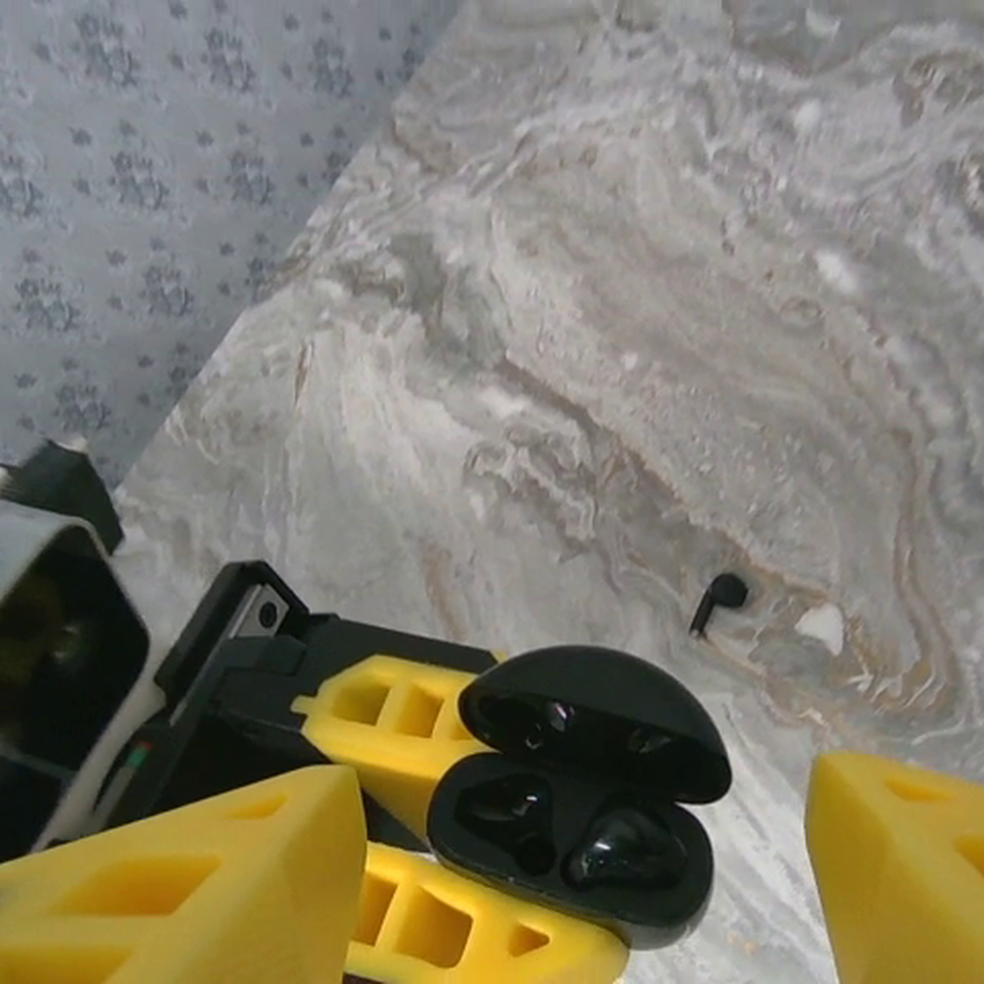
Query: First claim: the case lid at (593, 712) is closer to the camera than the black earbud at (728, 593). Second claim: the black earbud at (728, 593) is closer to the camera than the case lid at (593, 712). Which should be rejected, the first claim or the second claim?
Result: The second claim
Query: For a narrow frame that holds only half the photo, right or left, which half should go in so the black earbud at (728, 593) is excluded?
Result: Left
